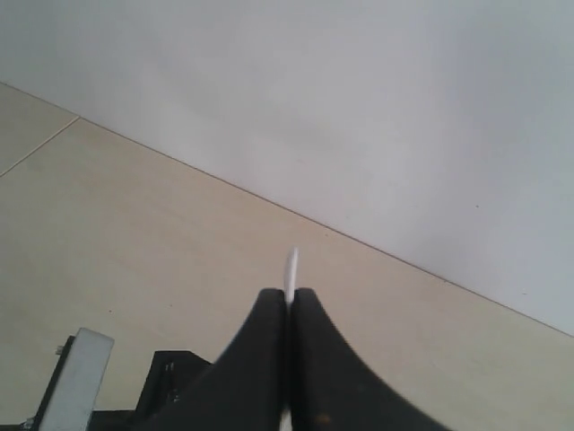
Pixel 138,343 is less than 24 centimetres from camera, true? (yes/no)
no
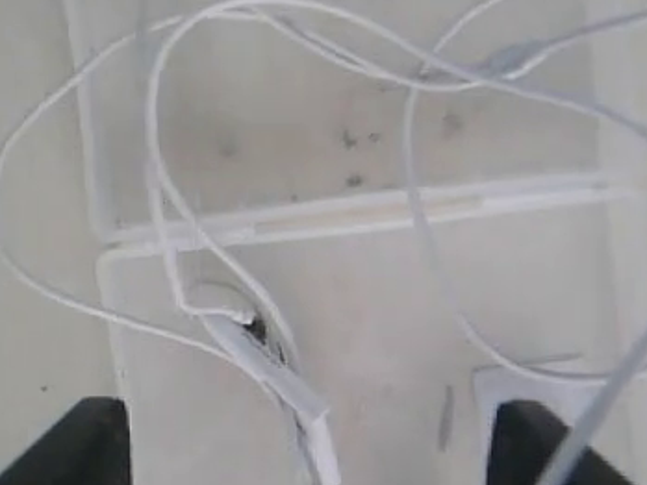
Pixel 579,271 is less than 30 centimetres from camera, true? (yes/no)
yes
